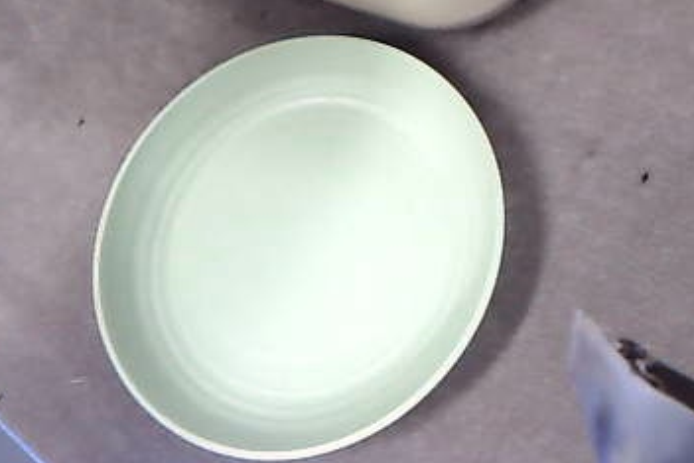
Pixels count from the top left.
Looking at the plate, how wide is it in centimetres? 19.6 cm.
